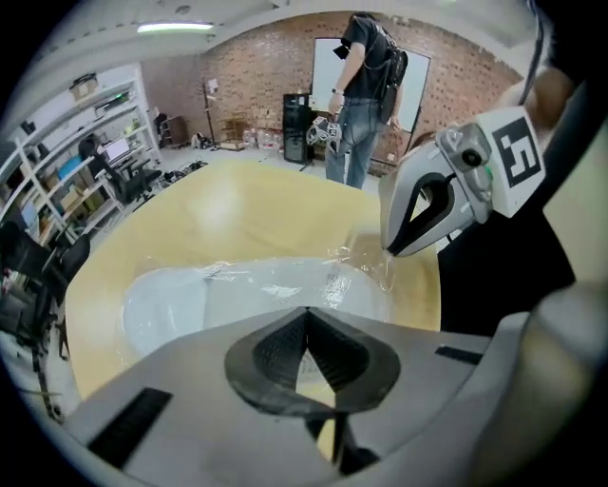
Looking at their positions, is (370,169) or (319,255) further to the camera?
(370,169)

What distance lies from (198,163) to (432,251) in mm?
2716

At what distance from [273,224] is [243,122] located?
3461 mm

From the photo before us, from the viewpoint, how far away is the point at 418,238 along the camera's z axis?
0.384ft

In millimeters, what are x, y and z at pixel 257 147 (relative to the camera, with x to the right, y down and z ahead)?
(-985, -1896, 2625)

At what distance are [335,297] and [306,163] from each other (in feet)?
7.771

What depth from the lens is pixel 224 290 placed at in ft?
0.470

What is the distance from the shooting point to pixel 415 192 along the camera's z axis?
4.15 inches

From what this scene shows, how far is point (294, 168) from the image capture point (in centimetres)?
207.2

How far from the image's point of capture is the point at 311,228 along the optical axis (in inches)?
8.46

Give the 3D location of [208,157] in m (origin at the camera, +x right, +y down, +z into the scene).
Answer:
(-2.047, -1.725, 2.465)

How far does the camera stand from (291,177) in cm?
31.5

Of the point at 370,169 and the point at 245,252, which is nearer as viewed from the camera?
the point at 245,252

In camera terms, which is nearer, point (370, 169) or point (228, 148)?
point (370, 169)

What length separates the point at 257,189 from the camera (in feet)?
0.905

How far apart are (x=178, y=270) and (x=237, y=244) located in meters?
0.089

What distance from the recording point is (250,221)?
0.715 feet
